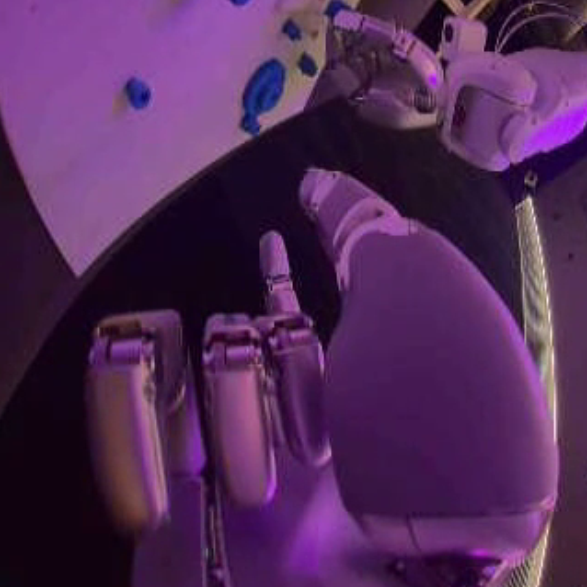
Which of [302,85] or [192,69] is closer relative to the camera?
[192,69]

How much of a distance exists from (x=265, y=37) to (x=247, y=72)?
0.035 meters

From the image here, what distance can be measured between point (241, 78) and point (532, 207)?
273.4 centimetres

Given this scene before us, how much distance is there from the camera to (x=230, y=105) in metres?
0.242

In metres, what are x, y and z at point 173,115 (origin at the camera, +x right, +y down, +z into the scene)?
(-0.106, -0.119, 0.182)

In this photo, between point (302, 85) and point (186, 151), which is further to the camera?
point (302, 85)

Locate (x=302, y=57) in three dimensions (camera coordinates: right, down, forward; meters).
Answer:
(0.002, -0.242, 0.267)

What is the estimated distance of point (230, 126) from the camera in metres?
0.271

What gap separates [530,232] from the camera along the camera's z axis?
1.503 meters

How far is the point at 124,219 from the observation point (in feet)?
0.715

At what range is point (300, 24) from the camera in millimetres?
214

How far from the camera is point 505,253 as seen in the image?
139.3cm

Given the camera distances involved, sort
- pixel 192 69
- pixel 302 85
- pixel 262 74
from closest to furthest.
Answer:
pixel 192 69 < pixel 262 74 < pixel 302 85

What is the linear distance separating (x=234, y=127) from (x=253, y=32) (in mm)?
109

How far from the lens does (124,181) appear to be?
7.23 inches

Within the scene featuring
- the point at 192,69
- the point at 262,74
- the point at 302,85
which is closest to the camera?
the point at 192,69

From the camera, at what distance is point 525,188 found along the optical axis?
5.462 feet

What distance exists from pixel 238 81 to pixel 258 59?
0.028 meters

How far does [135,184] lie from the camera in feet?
0.659

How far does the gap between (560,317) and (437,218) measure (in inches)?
43.54

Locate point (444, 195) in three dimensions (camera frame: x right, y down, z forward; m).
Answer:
(0.848, -0.456, 1.198)
